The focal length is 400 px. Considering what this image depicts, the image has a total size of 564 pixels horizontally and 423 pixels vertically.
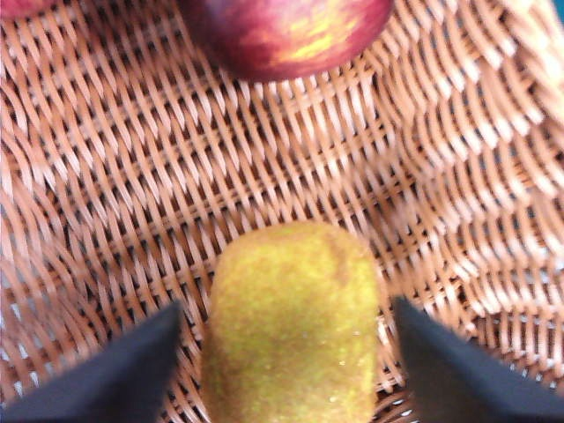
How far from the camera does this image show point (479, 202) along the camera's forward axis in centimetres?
13.5

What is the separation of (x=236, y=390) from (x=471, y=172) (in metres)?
0.099

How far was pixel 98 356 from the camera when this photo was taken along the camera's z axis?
8.8 centimetres

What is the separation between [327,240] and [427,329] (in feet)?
0.110

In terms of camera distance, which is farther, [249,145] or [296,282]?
[249,145]

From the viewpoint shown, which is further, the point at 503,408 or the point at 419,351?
the point at 419,351

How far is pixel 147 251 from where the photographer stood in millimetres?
150

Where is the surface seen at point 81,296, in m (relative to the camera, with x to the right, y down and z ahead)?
(-0.074, 0.030, 0.144)

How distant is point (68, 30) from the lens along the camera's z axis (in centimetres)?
14.8

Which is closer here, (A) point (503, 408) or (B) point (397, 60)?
(A) point (503, 408)

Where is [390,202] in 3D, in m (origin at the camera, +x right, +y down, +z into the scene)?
(0.040, -0.004, 0.157)

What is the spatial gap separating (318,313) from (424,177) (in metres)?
0.077

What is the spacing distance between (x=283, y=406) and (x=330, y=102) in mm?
108

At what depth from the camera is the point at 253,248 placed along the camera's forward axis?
0.353 ft

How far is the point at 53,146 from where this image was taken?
14.8 centimetres

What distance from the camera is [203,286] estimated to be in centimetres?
15.0

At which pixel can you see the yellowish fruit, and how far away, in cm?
[291, 322], 10.1 cm

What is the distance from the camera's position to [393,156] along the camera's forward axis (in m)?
0.157
